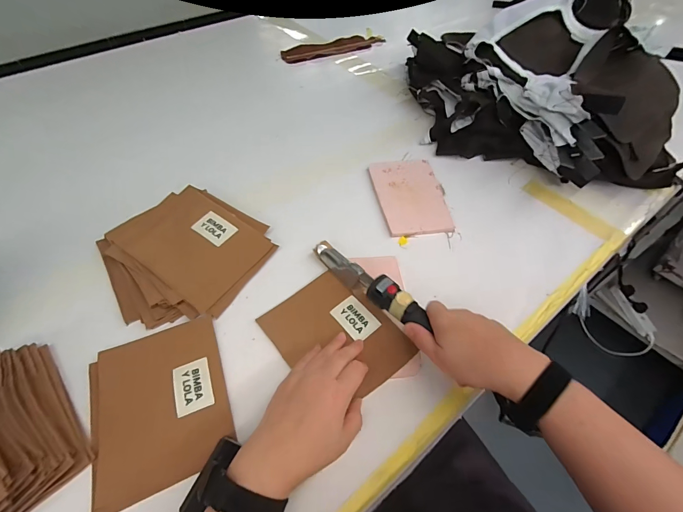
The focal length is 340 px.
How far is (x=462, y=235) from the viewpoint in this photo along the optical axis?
0.549 metres

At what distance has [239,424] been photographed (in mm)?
383

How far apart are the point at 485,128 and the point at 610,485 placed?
0.560 meters

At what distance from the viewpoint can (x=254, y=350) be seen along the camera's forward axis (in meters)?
0.433

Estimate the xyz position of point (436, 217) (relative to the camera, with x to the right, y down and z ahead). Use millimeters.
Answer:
(156, -63, 562)

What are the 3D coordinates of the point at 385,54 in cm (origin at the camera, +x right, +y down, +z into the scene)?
(12.0, -55.6, 94.7)

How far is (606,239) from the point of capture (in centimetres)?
54.4

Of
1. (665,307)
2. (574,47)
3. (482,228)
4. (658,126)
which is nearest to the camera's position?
(482,228)

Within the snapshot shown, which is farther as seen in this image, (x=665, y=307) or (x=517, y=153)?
(x=665, y=307)

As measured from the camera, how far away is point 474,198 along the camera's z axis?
601mm

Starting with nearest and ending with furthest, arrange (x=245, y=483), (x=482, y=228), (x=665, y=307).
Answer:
1. (x=245, y=483)
2. (x=482, y=228)
3. (x=665, y=307)

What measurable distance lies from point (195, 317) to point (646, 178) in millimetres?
752

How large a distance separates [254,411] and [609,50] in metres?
0.842

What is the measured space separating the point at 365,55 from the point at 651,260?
1168 mm

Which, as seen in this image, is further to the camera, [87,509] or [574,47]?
[574,47]

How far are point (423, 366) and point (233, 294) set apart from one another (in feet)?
0.890

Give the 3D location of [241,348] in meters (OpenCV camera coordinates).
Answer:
(-0.127, 0.117, 0.433)

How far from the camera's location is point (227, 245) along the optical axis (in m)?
0.502

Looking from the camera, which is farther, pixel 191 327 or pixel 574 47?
pixel 574 47

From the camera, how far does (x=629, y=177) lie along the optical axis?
0.562 meters

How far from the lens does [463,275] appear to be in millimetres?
501

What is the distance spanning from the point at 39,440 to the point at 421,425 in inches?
15.60

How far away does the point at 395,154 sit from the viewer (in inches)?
27.23
